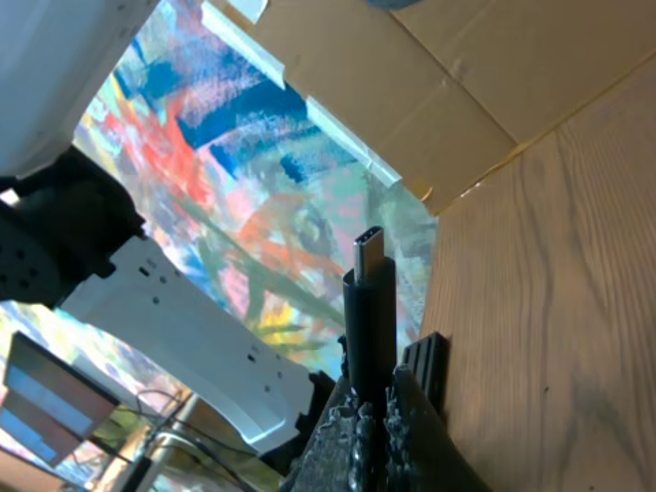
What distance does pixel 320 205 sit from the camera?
974 millimetres

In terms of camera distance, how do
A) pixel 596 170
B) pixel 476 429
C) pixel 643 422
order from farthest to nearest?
pixel 596 170 → pixel 476 429 → pixel 643 422

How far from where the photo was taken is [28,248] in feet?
0.935

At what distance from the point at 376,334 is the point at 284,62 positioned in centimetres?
79.8

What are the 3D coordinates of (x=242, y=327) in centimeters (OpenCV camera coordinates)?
(-6.9, 6.6, 36.8)

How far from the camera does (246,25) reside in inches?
30.58

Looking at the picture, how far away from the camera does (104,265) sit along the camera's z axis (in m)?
0.316

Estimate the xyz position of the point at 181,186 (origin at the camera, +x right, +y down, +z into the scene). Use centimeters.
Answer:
(-34.1, -13.9, 106.5)

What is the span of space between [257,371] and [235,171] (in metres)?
0.699

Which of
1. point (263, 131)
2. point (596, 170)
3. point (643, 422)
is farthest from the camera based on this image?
point (263, 131)

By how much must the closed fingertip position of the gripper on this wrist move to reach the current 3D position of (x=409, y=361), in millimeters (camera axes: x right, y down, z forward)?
(101, 119, 487)

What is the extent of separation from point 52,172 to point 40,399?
1804 mm

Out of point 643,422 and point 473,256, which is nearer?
point 643,422

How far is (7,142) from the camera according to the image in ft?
0.874

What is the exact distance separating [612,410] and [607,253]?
0.569ft

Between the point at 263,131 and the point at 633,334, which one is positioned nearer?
the point at 633,334

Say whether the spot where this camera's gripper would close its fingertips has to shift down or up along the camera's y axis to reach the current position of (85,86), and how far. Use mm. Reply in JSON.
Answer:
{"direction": "up", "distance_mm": 128}

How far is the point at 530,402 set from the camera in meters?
0.393

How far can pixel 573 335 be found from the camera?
1.318 feet

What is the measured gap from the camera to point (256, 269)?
116.4 centimetres

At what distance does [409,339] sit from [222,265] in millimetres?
522

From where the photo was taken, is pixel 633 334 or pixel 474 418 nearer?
pixel 633 334

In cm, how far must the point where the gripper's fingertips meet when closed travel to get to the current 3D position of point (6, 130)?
26.8

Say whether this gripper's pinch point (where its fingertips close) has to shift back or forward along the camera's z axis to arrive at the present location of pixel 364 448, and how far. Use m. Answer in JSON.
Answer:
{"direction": "back", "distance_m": 0.029}

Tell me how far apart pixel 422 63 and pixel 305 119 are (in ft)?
0.826

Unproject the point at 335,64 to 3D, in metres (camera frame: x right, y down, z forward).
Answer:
(0.014, -0.313, 0.765)

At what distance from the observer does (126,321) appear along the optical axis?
319mm
